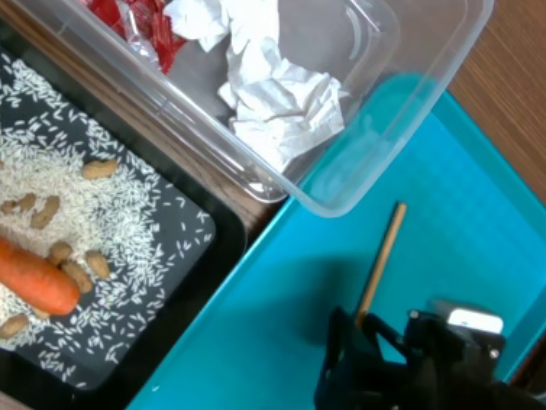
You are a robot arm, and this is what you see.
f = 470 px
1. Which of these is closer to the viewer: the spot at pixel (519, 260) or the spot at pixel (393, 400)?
The spot at pixel (393, 400), by the look of it.
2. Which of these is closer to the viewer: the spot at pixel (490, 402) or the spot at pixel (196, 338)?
The spot at pixel (490, 402), by the look of it.
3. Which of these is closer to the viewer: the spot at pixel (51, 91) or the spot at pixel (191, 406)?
The spot at pixel (51, 91), by the look of it.
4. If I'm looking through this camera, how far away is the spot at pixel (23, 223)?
The camera is 30.1 cm from the spot at pixel (23, 223).
